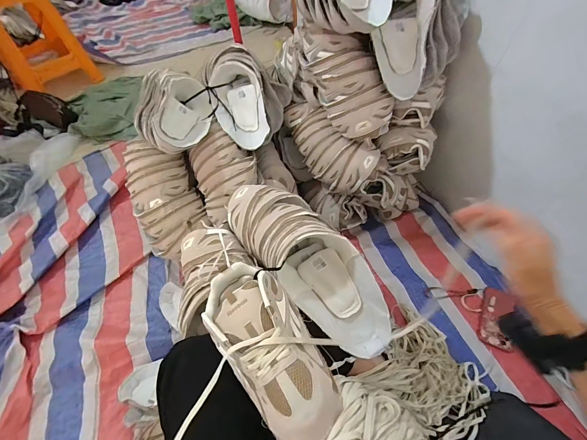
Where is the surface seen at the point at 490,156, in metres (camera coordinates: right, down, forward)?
(0.535, -0.173, 0.781)

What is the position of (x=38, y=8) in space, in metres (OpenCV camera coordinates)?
(-1.162, -0.967, 1.308)

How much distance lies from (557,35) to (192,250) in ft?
2.638

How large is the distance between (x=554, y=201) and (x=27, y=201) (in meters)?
1.594

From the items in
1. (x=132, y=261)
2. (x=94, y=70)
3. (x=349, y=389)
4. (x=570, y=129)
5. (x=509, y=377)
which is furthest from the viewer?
(x=94, y=70)

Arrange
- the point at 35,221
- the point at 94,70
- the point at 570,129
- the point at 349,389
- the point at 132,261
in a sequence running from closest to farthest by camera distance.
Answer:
1. the point at 349,389
2. the point at 570,129
3. the point at 132,261
4. the point at 35,221
5. the point at 94,70

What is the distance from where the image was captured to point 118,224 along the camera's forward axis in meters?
0.998

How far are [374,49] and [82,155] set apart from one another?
1238 millimetres

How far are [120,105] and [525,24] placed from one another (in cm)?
147.7

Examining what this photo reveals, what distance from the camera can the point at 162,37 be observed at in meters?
1.886

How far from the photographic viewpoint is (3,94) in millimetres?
1338

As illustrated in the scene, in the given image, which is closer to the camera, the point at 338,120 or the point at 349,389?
the point at 349,389

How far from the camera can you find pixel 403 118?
2.426 ft

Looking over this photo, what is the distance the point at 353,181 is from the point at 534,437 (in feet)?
2.138

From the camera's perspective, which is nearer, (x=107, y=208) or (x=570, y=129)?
(x=570, y=129)

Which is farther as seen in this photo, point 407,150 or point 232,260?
point 407,150

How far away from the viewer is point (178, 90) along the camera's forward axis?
794mm

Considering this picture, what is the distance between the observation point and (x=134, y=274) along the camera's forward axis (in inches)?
34.29

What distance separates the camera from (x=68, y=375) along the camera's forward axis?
698 mm

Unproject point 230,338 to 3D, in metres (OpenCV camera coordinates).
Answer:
(-0.087, 0.163, 0.392)

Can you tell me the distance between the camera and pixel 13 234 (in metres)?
0.967

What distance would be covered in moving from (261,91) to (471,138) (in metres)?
0.608

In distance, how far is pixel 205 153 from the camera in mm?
751
